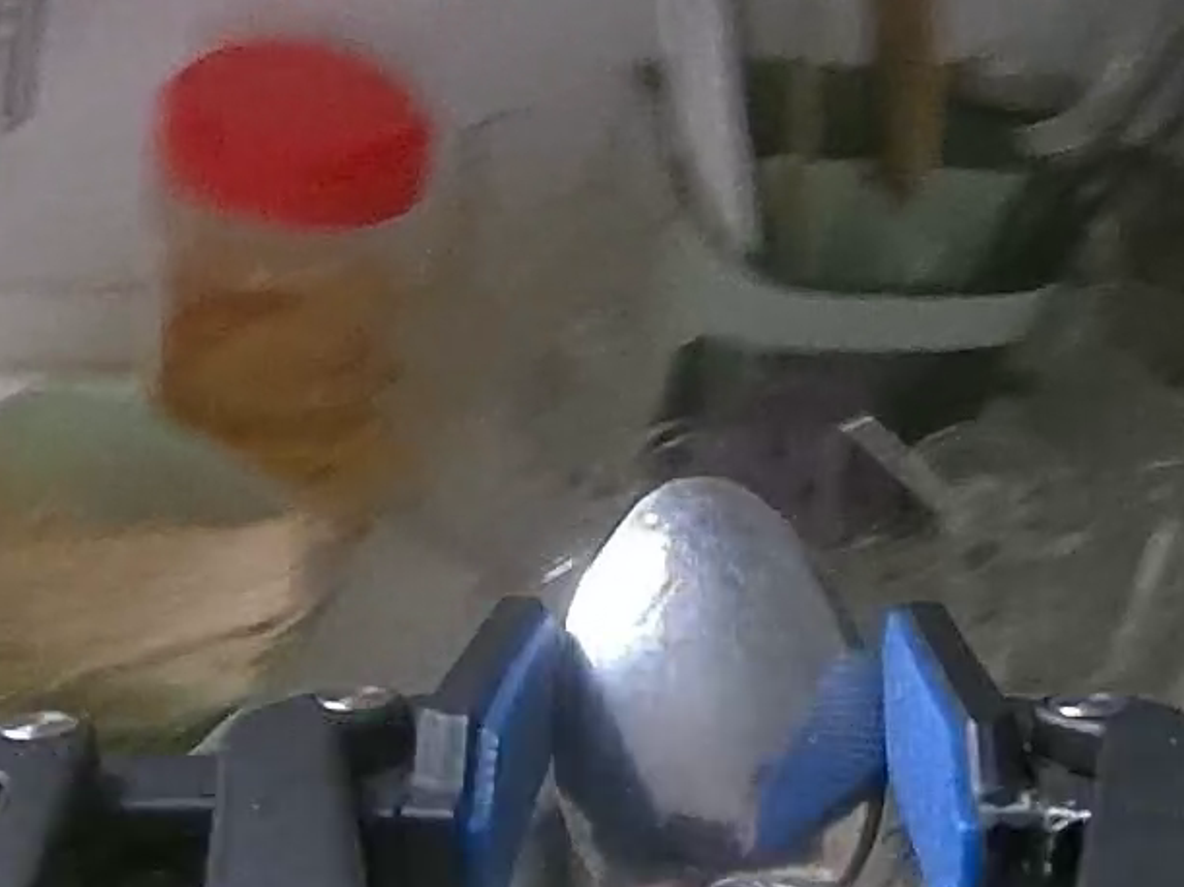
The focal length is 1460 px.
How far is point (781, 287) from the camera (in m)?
0.506
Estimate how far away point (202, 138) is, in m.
0.436
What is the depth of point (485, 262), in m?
0.494
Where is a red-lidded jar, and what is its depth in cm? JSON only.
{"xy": [291, 152], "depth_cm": 43.5}
